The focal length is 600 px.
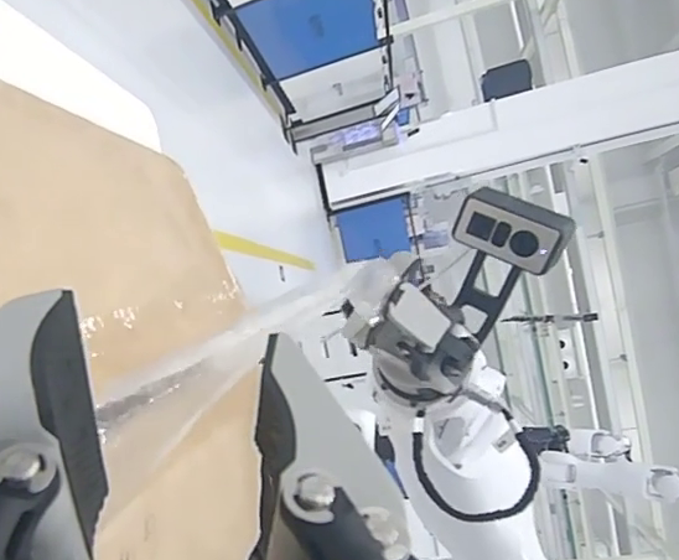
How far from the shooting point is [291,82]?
5.378 m

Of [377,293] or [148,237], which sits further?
[377,293]

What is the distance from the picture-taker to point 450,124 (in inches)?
275.49

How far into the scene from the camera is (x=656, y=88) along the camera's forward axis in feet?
21.365

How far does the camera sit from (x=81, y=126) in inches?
9.47

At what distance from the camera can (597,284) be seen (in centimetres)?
738.9

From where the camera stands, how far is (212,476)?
0.275 meters

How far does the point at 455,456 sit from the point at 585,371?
24.210 feet

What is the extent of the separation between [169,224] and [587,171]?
25.841 ft

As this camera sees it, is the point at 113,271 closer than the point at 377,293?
Yes

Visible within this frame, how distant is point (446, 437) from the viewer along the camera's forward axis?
46.4 centimetres

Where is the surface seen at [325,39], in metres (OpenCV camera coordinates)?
(-0.125, -1.811, 4.781)

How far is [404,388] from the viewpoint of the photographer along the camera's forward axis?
1.408 feet

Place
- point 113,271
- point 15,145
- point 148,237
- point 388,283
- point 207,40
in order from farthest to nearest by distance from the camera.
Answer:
point 207,40
point 388,283
point 148,237
point 113,271
point 15,145

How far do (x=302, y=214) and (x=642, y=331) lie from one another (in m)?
3.943

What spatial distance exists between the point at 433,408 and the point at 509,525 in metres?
0.106

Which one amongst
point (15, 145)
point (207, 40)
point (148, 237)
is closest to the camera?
point (15, 145)

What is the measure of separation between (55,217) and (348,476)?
15.3 centimetres

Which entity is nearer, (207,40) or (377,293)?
(377,293)

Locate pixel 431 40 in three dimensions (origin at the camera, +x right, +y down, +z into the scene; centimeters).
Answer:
(96.6, -264.9, 733.8)

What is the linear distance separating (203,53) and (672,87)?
4804 millimetres

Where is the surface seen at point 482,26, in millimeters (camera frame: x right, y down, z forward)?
(1500, -2764, 7374)

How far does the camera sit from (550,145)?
22.414 feet
